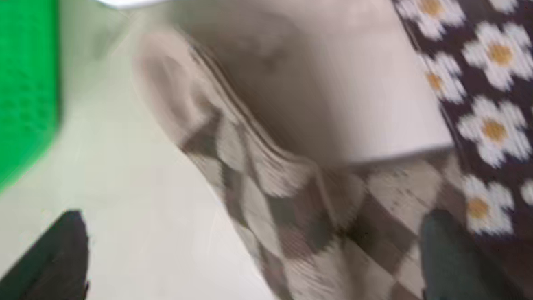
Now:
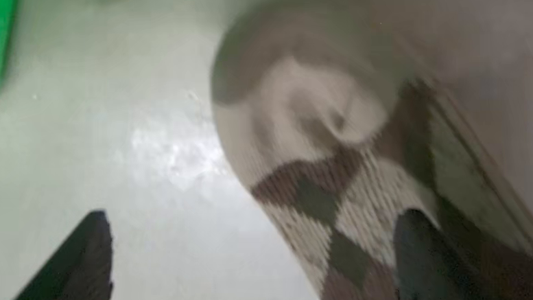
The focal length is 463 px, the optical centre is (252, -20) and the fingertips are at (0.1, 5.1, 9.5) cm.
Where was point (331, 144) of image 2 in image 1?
[211, 109]
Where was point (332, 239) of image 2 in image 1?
[221, 167]
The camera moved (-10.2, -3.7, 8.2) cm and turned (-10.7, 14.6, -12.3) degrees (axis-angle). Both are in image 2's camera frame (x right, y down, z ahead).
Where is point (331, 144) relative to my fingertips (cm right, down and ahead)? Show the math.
In image 1: (211, 109)
Lens distortion: small
Without the rotation = (211, 109) rotated by (10.7, -14.6, 12.3) degrees = (72, 0)
Shift in x = 72 - 331 = -259 px
Pixels from centre = 72 - 252 = -180 px
Depth = (focal length * move right - pixels from centre * move ahead) / shift = (463 * (-10.2) - (-180) * 8.2) / (-259) = (-4722.6 - (-1476)) / (-259) = -3246.6 / (-259) = 12.5 cm
Right of the camera ≈ 2.1 cm
Down from the camera ≈ 4.1 cm
Offset = (right, down, depth) - fingertips = (2.1, 4.1, 12.5) - (0.1, 5.1, 9.5) = (2.0, -1.0, 3.0) cm
Is that point where the fingertips would close? no
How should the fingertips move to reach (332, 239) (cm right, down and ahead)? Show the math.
In image 1: (221, 167)
Lens distortion: small
Without the rotation = (221, 167) rotated by (10.7, -14.6, 12.3) degrees = (72, 57)
Shift in x = 72 - 332 = -260 px
Pixels from centre = 72 - 252 = -180 px
Depth = (focal length * move right - pixels from centre * move ahead) / shift = (463 * (-10.2) - (-180) * 8.2) / (-260) = (-4722.6 - (-1476)) / (-260) = -3246.6 / (-260) = 12.5 cm
Right of the camera ≈ 2.1 cm
Down from the camera ≈ 6.5 cm
Offset = (right, down, depth) - fingertips = (2.1, 6.5, 12.5) - (0.1, 5.1, 9.5) = (2.0, 1.4, 3.0) cm
Is that point where the fingertips would close? no
